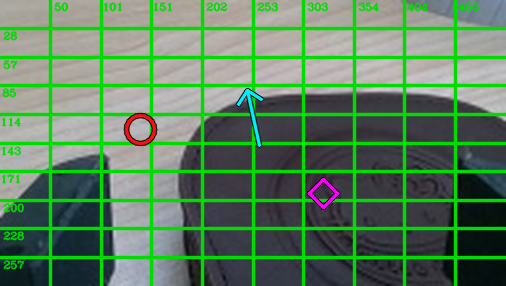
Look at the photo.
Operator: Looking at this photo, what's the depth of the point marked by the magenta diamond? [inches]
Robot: 5.8
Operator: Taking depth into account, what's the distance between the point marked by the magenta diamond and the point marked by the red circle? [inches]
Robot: 2.9
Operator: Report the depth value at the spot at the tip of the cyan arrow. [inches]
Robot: 8.3
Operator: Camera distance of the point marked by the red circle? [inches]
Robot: 7.5
